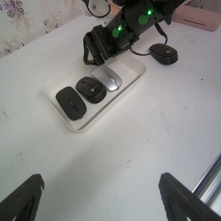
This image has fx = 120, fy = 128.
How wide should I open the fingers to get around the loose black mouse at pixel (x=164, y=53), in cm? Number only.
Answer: 5.9
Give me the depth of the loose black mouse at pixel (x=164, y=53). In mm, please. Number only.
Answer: 390
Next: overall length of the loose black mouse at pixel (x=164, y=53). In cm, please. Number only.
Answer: 9.5
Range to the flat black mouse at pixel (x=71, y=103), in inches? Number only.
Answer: 13.4
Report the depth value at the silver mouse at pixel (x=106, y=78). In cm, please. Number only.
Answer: 38.4
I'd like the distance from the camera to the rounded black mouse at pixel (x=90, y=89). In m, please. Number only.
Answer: 0.348
